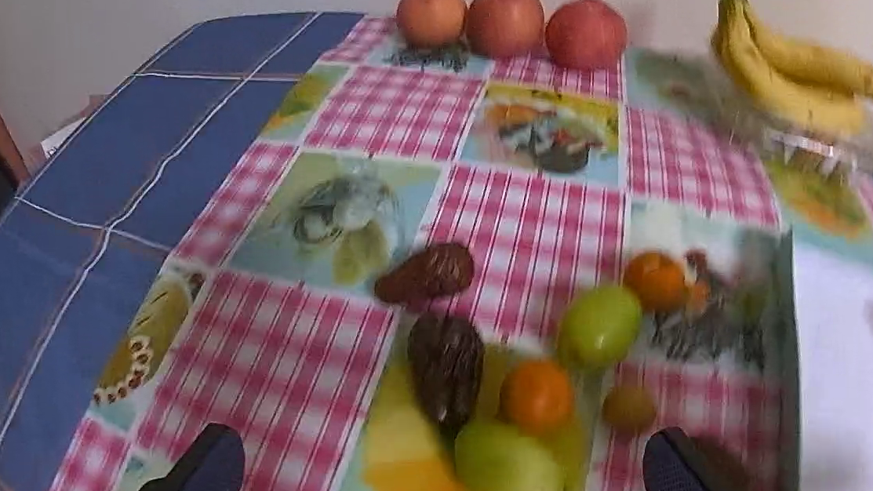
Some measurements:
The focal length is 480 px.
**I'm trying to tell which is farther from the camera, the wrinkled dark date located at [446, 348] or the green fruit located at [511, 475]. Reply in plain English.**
Between the green fruit located at [511, 475] and the wrinkled dark date located at [446, 348], the one that lies farther from the camera is the wrinkled dark date.

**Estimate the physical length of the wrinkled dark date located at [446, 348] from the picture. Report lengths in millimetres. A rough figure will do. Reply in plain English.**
The true length of the wrinkled dark date located at [446, 348], not its pixel size, is 50 mm.

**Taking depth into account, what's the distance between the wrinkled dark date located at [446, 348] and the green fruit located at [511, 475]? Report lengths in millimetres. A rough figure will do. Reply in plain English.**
distance from the wrinkled dark date located at [446, 348] to the green fruit located at [511, 475] is roughly 66 mm

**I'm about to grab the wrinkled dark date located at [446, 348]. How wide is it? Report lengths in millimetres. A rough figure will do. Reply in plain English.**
The real-world width of the wrinkled dark date located at [446, 348] is close to 32 mm.

